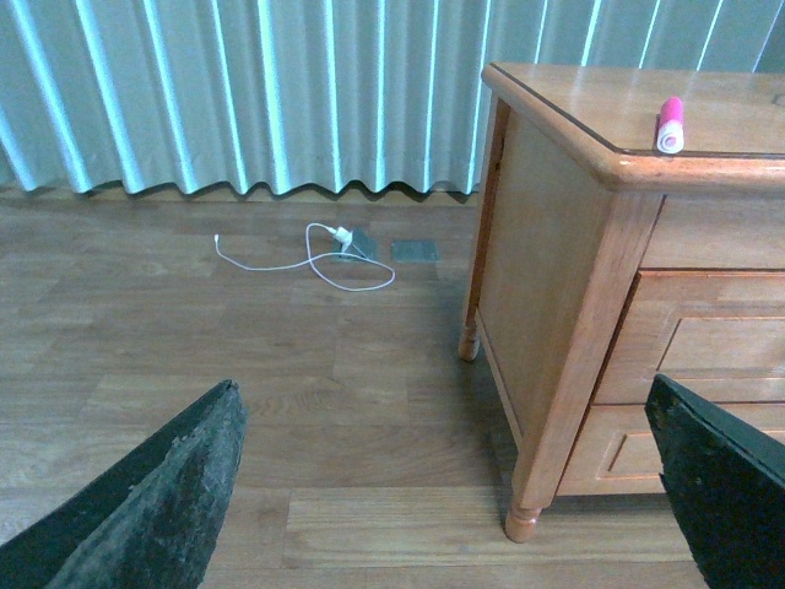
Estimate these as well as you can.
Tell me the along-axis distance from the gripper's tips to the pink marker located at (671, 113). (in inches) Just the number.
11.7
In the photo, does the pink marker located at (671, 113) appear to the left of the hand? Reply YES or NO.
NO
